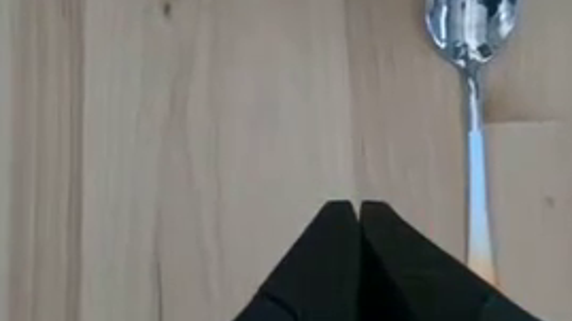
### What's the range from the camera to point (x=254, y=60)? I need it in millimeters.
247

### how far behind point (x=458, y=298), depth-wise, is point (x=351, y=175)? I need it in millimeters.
172

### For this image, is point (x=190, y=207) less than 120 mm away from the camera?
No

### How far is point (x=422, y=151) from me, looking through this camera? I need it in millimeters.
246

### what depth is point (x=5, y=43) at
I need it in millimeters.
244

